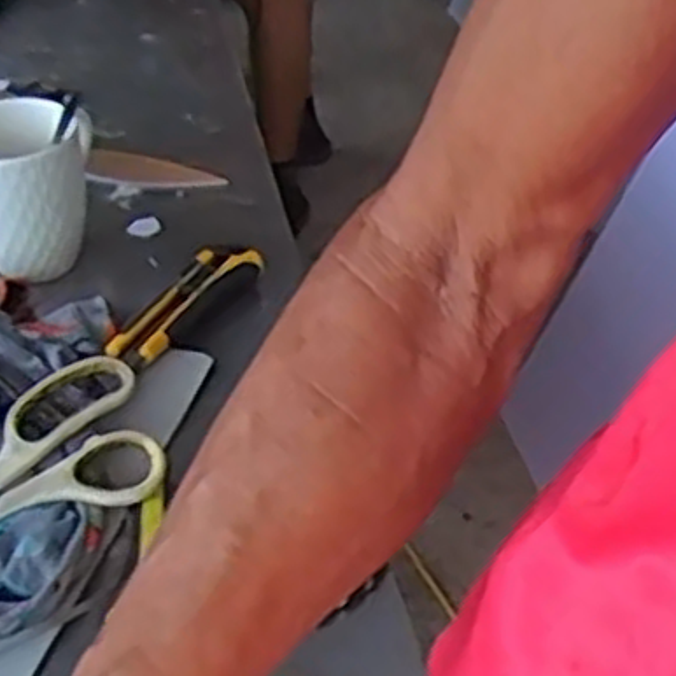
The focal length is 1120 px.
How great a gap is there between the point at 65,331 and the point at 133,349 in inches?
1.80

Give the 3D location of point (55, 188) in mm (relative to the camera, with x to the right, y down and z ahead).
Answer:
(-180, -96, 727)

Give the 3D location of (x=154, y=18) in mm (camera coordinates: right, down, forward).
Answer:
(-180, -315, 1115)

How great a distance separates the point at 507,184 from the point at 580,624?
133 mm

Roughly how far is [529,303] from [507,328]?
12 millimetres

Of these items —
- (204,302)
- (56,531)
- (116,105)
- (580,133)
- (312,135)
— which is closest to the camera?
(580,133)

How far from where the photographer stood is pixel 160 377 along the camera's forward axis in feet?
2.205

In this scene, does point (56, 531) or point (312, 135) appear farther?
point (312, 135)

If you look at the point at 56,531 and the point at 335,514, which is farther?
the point at 56,531

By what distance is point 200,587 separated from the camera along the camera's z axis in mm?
348

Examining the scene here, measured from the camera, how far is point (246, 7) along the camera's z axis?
153.6cm

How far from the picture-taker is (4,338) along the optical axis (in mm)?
665

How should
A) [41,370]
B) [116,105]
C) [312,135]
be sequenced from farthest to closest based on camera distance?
[312,135] → [116,105] → [41,370]

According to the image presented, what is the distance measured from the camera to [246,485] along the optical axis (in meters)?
0.358

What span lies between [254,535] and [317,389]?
0.163 ft

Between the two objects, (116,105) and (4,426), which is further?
(116,105)

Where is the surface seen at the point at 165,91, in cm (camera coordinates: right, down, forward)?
(-15.6, -22.4, 103.0)

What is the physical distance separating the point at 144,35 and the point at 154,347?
0.508 metres

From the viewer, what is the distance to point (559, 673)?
0.275 meters

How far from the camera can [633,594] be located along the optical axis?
27.0 centimetres

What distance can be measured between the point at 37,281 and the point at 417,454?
1.501 feet

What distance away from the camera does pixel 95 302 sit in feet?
2.364

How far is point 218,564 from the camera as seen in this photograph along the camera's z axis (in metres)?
0.349
